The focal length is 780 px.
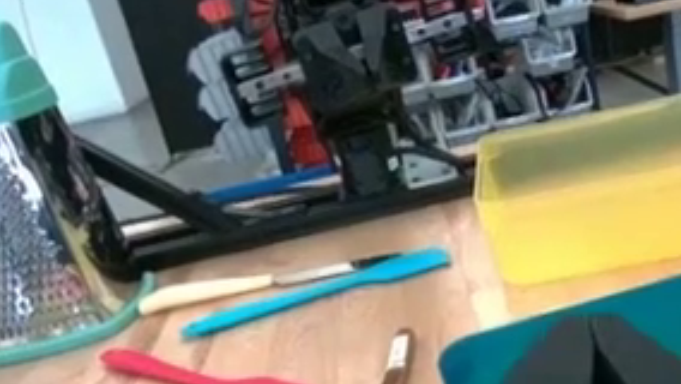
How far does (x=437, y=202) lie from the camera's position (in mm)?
748

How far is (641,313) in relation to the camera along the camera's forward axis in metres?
0.349

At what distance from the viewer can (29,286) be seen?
0.662 metres

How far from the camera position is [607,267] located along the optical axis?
519 mm

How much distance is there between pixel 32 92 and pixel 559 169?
0.425m

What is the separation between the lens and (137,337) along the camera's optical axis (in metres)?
0.638

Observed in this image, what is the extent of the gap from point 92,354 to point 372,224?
255mm

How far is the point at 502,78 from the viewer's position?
2.353 meters

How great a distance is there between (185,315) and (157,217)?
214mm

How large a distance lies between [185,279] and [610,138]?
39.8cm

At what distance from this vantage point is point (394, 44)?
569 mm

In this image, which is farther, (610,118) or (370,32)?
(610,118)

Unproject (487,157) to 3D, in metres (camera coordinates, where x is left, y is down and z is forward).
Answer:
(-0.127, -0.030, 0.658)

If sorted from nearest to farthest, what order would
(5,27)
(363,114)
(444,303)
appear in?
(444,303)
(5,27)
(363,114)

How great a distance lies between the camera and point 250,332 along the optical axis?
23.17 inches

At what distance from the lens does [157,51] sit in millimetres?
4772

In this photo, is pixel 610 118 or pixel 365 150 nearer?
pixel 610 118

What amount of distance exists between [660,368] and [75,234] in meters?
0.637

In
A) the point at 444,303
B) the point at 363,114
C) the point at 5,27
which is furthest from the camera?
the point at 363,114

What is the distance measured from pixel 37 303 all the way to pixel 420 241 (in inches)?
11.90

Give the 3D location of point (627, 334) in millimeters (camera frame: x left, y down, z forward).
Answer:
(-35, 18, 92)

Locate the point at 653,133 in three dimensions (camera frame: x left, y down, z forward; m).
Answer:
(-0.280, -0.053, 0.660)

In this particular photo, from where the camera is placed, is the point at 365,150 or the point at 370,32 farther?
the point at 365,150
